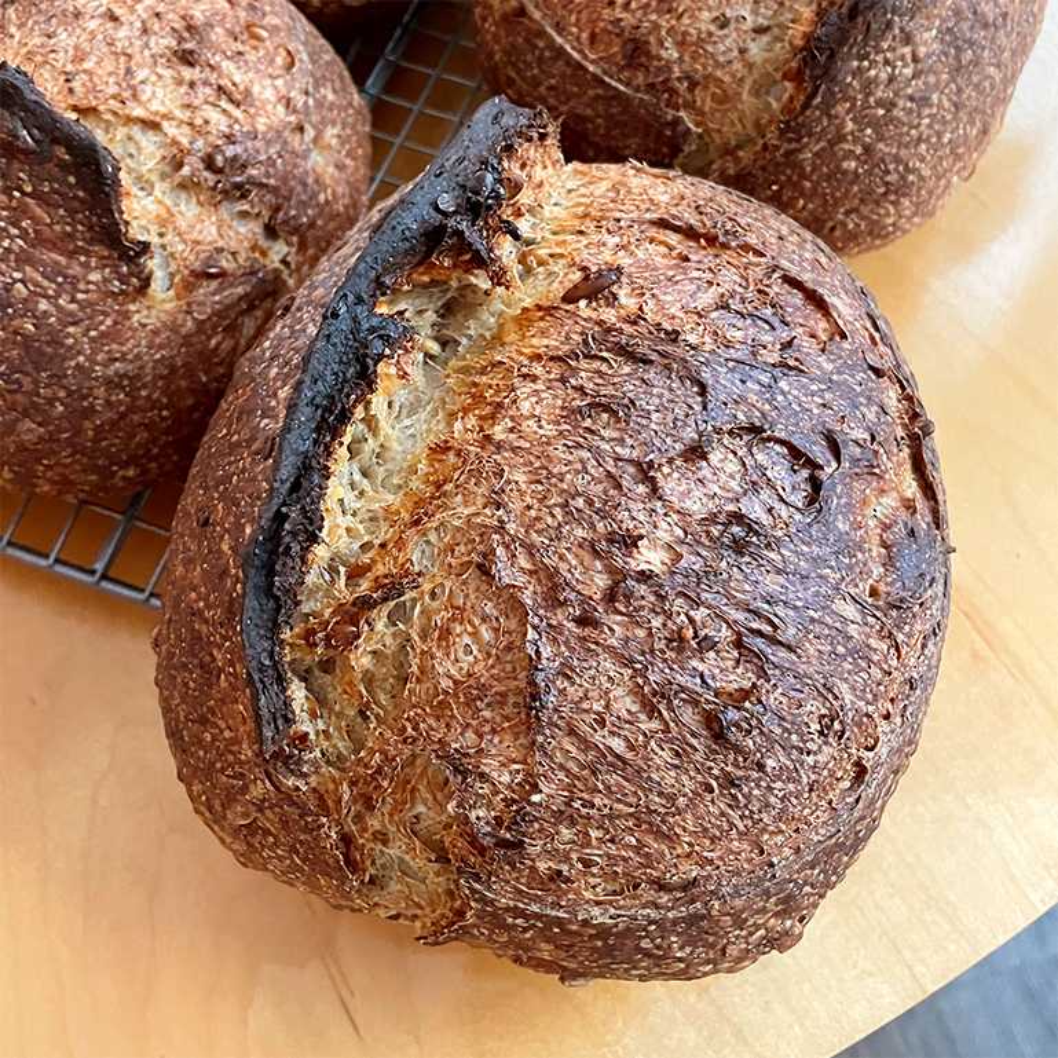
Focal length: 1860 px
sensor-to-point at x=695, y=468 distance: 47.4 cm
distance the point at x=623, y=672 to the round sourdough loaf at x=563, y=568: 3.0 cm
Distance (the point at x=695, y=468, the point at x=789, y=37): 15.9 cm
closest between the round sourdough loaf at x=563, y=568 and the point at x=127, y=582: The round sourdough loaf at x=563, y=568
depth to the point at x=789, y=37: 55.6 cm
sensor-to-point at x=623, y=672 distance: 46.5 cm
